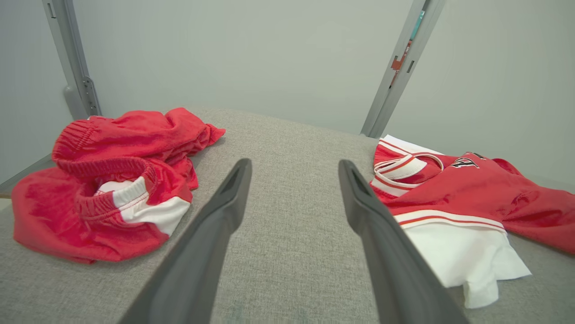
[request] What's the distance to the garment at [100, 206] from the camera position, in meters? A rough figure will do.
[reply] 0.15 meters
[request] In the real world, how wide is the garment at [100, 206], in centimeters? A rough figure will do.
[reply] 11 centimeters
